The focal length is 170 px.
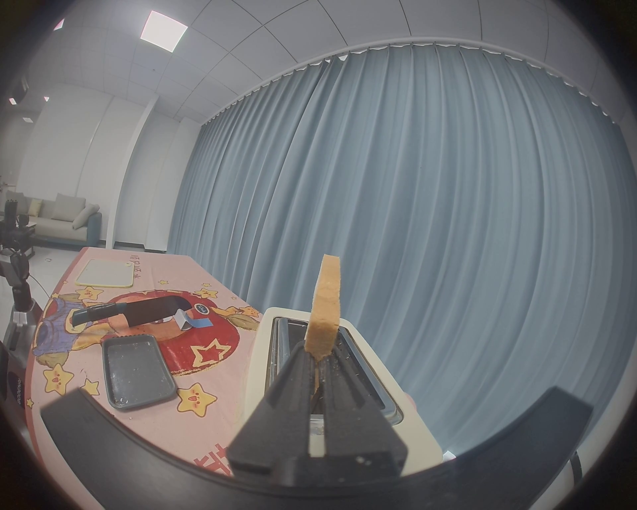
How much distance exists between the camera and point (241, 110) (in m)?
1.731

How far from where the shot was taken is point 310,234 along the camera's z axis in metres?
1.038

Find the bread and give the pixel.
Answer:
(325,302)

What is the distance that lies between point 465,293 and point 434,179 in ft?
1.819

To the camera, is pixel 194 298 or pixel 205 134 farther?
pixel 205 134

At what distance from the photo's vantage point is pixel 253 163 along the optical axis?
1.387 metres

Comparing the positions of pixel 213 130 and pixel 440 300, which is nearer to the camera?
pixel 440 300

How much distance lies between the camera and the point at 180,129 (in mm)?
2335

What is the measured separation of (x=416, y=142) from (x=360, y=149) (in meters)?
0.320

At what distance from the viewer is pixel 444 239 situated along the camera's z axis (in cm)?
67.9

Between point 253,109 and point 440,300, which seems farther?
point 253,109

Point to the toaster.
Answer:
[262, 379]

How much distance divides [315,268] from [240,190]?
1106 mm

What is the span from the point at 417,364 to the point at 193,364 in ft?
2.955

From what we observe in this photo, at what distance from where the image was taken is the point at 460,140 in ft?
2.051

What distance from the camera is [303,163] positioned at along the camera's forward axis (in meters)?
1.139

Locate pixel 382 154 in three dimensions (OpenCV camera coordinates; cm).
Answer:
(35.7, -56.3, 84.8)

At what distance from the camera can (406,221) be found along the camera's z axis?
0.773 metres

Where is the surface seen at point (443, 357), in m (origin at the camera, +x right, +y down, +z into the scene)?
(0.583, 0.481, 0.626)
